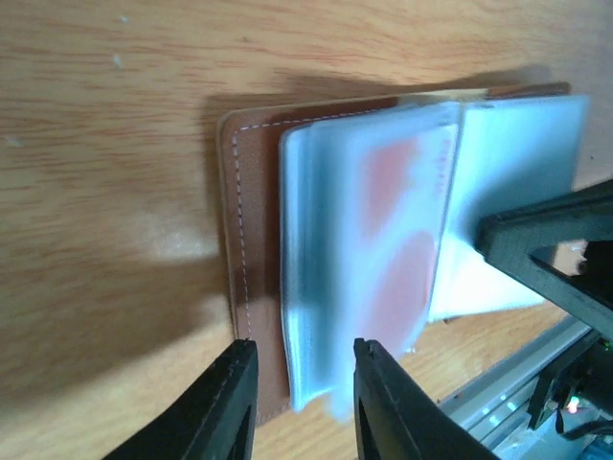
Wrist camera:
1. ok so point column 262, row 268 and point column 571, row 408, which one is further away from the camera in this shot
Point column 571, row 408
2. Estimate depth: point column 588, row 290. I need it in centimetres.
13.8 cm
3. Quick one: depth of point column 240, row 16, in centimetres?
8.2 cm
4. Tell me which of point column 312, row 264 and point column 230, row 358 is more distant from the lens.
Point column 312, row 264
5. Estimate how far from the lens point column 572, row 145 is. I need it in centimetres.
15.1 cm
